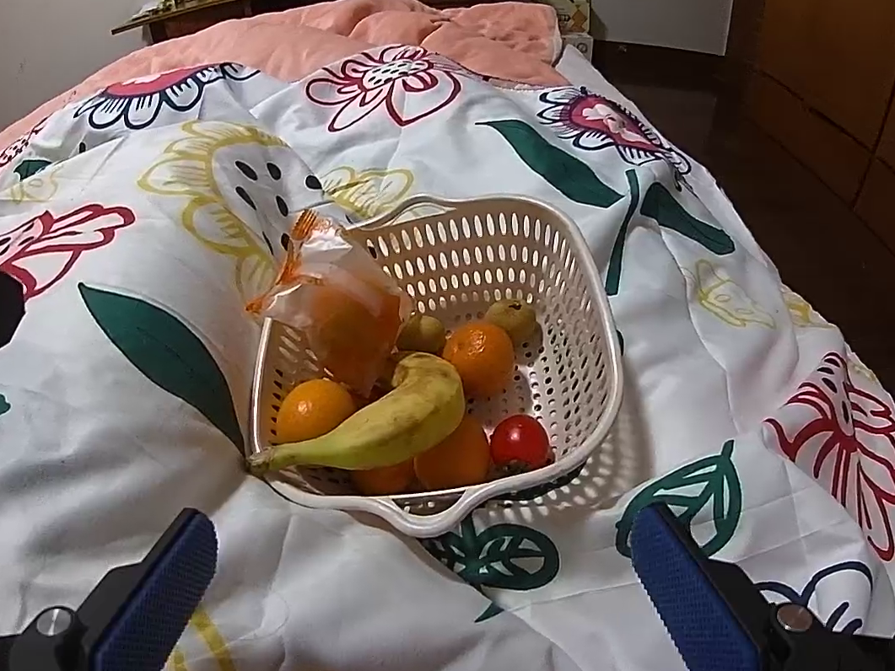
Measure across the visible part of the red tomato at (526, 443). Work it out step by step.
Actual size: about 2.9 cm
Edges: (490, 443), (549, 443)
Apparent size = 549 - 490 = 59 px
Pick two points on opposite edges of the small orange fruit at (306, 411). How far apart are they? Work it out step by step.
Actual size: about 3.9 cm
Edges: (275, 427), (348, 391)
Apparent size = sqrt((348 - 275)^2 + (427 - 391)^2) = 81 px
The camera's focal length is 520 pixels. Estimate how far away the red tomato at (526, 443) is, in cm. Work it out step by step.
Depth = focal length * actual size / apparent size = 520 * 2.9 / 59 = 25.6 cm
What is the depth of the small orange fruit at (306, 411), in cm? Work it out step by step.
Depth = focal length * actual size / apparent size = 520 * 3.9 / 81 = 25.0 cm
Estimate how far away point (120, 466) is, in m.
0.14
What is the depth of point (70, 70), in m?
2.24
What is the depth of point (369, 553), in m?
0.18
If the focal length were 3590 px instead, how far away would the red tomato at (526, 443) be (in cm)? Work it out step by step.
Depth = focal length * actual size / apparent size = 3590 * 2.9 / 59 = 176.5 cm
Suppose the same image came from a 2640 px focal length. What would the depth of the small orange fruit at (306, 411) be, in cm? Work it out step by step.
Depth = focal length * actual size / apparent size = 2640 * 3.9 / 81 = 127.1 cm
